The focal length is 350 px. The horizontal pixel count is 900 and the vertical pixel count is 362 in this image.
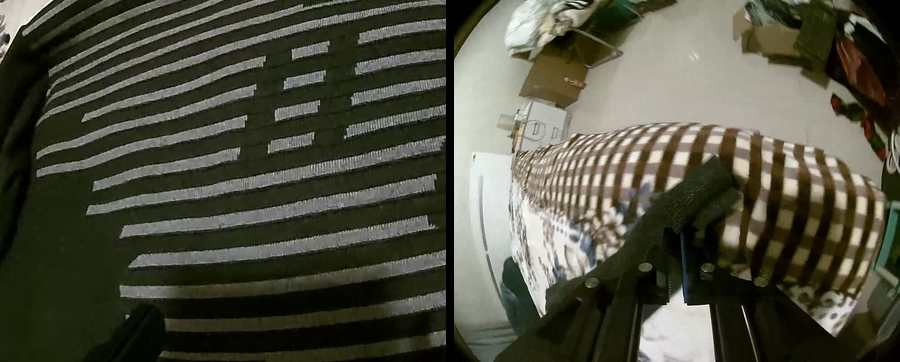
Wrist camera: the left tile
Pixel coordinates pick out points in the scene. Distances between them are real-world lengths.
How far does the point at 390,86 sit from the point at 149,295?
0.546 feet

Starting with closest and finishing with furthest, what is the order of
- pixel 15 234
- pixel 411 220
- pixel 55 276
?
pixel 411 220 < pixel 55 276 < pixel 15 234

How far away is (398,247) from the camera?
5.10 inches

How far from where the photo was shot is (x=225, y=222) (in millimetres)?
171

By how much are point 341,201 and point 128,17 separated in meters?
0.223

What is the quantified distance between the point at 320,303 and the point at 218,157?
9.0 centimetres

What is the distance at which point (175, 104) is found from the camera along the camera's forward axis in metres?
0.209

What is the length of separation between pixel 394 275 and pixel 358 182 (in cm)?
4.4

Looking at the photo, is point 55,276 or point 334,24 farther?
point 55,276

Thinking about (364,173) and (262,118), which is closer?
(364,173)

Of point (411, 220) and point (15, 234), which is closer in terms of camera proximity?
point (411, 220)

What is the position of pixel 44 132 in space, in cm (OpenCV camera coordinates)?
(-15.8, -4.3, 27.3)

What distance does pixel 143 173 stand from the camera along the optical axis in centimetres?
20.4

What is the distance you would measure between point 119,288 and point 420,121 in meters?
0.185

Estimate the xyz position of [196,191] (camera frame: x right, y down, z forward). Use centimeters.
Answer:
(-1.4, 0.6, 18.4)

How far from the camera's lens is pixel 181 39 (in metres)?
0.223

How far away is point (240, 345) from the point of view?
150 mm

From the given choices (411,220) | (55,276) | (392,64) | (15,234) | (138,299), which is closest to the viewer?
(411,220)

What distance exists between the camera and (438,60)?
0.141 m

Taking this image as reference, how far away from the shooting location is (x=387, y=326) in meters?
0.123

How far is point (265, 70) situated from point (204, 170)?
64mm

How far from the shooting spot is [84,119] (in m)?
0.248

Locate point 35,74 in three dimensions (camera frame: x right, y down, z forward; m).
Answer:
(-0.184, -0.100, 0.288)
